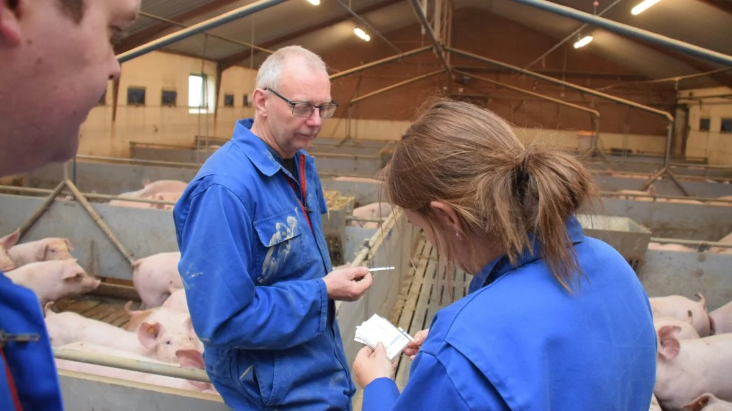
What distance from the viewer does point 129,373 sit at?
262 cm

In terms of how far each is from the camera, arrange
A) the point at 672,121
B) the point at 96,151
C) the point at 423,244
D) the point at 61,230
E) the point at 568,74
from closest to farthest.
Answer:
the point at 61,230
the point at 423,244
the point at 672,121
the point at 96,151
the point at 568,74

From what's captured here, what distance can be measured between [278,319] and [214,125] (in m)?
12.5

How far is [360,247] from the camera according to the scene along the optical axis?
4.33m

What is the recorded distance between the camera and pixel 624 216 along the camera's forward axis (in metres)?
6.13

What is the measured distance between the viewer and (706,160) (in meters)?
12.1

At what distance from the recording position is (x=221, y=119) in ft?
44.5

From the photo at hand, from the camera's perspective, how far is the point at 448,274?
3.77 feet

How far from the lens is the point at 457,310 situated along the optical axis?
0.84 metres

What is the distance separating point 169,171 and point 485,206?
22.4 feet

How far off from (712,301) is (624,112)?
513 inches

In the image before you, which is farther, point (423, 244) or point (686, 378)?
point (423, 244)

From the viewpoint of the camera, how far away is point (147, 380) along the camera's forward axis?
2.53 m

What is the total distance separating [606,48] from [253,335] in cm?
1492

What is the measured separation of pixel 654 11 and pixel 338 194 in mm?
6231

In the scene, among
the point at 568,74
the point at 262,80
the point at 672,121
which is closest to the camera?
the point at 262,80

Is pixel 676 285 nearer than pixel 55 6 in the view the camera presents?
No

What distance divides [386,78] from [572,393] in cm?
1629

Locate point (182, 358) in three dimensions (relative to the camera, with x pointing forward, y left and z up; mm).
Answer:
(2189, 721, -601)

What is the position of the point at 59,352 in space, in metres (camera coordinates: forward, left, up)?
(1.80, 0.99, -0.47)

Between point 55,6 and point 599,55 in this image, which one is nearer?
point 55,6

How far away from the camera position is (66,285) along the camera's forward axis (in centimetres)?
413

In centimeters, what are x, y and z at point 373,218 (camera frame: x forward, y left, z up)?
(550, -7, -12)
